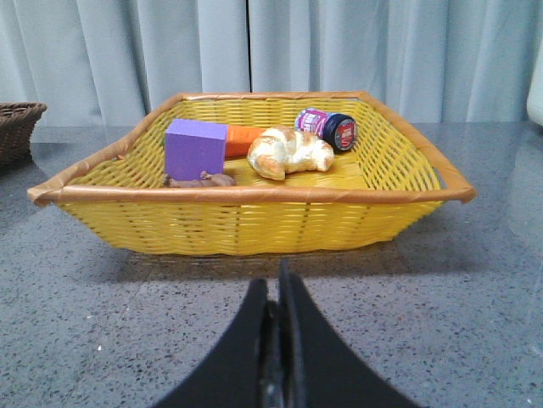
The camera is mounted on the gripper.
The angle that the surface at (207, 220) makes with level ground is 68 deg.
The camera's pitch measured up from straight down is 66 deg.
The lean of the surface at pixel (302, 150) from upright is 32 deg.
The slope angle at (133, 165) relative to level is 52 deg.
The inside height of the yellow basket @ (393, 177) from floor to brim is 67 mm.
